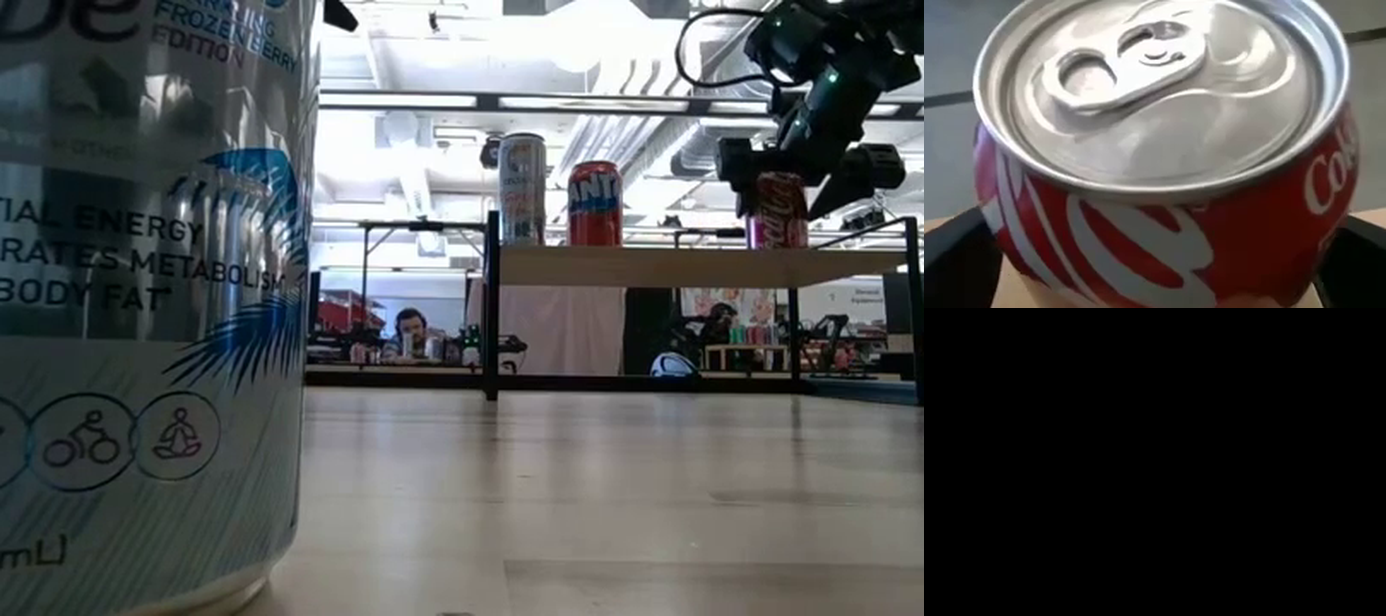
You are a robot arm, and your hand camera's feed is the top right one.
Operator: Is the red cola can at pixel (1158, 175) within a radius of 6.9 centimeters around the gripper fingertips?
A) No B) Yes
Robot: B)
